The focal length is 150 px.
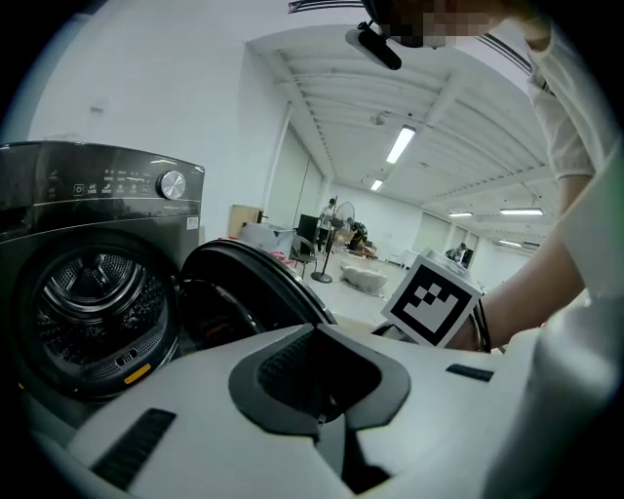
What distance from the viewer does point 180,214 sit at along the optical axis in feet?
0.966

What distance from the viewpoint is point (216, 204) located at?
1.285m

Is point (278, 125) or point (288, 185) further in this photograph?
point (288, 185)

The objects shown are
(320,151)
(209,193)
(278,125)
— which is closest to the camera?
(209,193)

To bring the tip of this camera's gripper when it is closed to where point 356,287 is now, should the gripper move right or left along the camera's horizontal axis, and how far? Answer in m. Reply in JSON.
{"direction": "right", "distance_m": 0.835}

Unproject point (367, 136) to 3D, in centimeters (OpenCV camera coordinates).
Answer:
(108.6, -221.7, 235.0)

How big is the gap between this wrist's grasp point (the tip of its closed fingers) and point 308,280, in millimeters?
2448

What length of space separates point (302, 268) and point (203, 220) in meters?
1.958

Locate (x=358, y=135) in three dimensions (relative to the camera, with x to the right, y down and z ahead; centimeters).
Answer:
(92.9, -227.0, 240.9)

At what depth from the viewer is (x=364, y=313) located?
6.352 ft

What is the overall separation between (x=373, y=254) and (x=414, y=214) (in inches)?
91.63

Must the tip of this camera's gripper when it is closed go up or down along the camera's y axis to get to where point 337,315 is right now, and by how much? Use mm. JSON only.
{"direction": "down", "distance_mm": 742}

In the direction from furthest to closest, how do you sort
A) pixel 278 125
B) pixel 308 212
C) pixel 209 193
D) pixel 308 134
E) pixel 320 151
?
pixel 308 212 → pixel 320 151 → pixel 308 134 → pixel 278 125 → pixel 209 193

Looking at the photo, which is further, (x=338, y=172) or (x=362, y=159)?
(x=338, y=172)

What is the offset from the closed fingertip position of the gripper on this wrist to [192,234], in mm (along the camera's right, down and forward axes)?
(-343, -98, 237)

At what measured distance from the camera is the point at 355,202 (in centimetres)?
532.8

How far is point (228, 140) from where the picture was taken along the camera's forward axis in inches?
43.55

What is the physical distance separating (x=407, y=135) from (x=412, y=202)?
4.188 meters

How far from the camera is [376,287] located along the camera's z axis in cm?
256.0

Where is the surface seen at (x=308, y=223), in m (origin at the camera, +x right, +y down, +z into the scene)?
(-0.059, -0.549, 3.002)

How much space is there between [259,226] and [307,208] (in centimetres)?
292.1

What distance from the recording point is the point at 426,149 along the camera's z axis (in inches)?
77.32

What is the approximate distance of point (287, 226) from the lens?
3.428 meters

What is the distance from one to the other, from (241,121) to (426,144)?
285.5 centimetres

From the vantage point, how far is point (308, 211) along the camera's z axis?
4591mm

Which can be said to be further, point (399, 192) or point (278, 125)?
point (399, 192)

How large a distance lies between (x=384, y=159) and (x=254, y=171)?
3046 mm
